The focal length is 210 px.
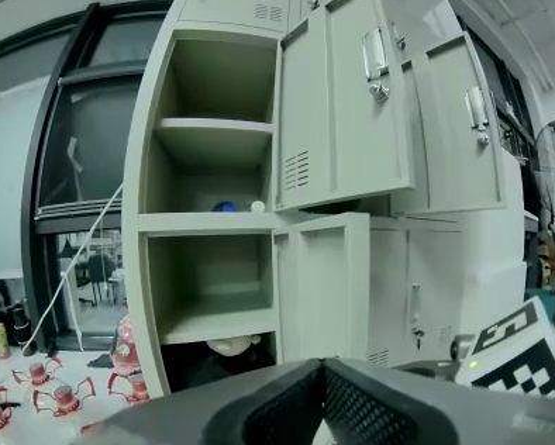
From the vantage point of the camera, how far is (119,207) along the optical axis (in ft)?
3.11

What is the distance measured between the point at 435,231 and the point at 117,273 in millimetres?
3834

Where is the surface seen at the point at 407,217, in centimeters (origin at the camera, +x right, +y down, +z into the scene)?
(32.4, -1.9, 47.3)

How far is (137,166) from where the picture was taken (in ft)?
1.15

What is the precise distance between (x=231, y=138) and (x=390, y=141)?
38.3cm

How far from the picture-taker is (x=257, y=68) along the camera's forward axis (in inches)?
21.24

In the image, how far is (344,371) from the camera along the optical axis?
79 mm

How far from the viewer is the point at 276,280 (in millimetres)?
396

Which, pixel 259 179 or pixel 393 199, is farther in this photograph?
pixel 259 179

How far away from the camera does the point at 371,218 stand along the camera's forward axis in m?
0.44

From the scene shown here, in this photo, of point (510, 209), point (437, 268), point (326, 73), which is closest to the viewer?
point (326, 73)

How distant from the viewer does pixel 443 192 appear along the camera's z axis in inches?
14.21

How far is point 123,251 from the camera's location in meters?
0.34

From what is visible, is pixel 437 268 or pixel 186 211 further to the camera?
pixel 186 211

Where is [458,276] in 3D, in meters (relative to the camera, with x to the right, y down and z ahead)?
(0.571, 0.162, 0.513)

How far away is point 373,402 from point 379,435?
0.048ft

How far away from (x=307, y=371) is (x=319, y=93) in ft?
1.24

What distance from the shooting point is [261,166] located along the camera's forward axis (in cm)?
71.0

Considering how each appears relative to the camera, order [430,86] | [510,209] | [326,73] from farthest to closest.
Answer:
[510,209], [430,86], [326,73]

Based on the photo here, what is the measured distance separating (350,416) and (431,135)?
52.7 cm

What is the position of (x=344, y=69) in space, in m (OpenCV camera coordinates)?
(0.096, -0.247, 0.296)

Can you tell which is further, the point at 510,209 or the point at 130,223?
the point at 510,209

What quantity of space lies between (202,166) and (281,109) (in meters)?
0.40
